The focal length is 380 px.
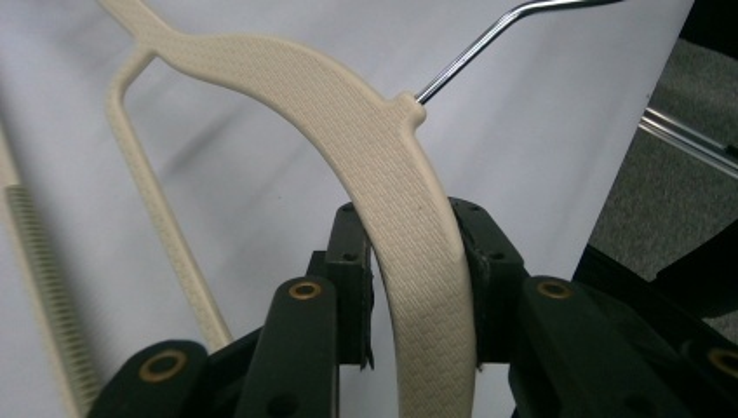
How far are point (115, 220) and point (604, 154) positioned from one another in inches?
7.88

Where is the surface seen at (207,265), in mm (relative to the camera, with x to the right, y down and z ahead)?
(-56, 20, 131)

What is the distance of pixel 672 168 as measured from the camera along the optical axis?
0.92 meters

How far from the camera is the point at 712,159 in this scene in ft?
3.05

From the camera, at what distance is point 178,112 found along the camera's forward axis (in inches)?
6.15

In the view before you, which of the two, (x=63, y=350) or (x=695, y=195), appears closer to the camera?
(x=63, y=350)

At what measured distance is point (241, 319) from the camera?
0.393 ft

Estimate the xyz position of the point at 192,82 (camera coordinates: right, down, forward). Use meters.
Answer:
(-0.077, -0.055, 0.164)

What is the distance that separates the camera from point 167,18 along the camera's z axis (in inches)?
7.00

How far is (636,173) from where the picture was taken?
0.91 m

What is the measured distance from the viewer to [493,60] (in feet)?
0.60

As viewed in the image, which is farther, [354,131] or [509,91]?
[509,91]

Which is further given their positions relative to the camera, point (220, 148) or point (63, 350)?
point (220, 148)

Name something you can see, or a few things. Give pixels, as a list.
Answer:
- cream hanger [366, 148]

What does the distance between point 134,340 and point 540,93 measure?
0.19m

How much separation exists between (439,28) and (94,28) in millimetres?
162

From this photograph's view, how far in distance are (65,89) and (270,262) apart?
0.12 metres

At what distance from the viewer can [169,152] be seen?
14.8cm
